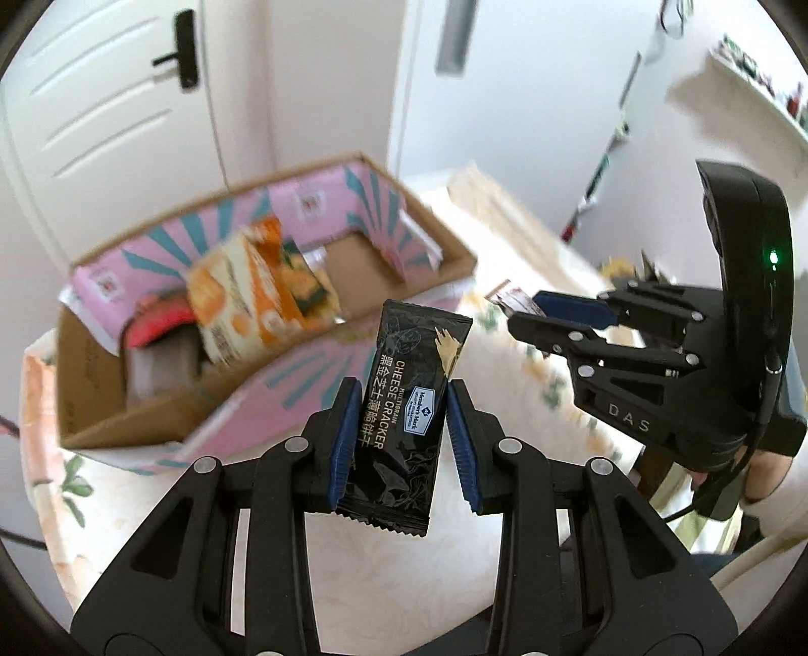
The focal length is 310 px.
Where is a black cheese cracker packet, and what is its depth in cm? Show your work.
Location: (409, 399)
Endpoints: (362, 408), (443, 426)
Size in the image = √((443 − 362)² + (426 − 408)²) = 83 px
Real size ≈ 3.1 cm
Distance = focal length × real size ÷ size in the image = 310 × 3.1 ÷ 83 = 11.6 cm
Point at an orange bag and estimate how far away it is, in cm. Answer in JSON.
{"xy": [243, 298], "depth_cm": 18.0}
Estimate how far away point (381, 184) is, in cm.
26.3
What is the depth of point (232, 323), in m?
0.18
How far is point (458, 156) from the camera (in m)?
0.43
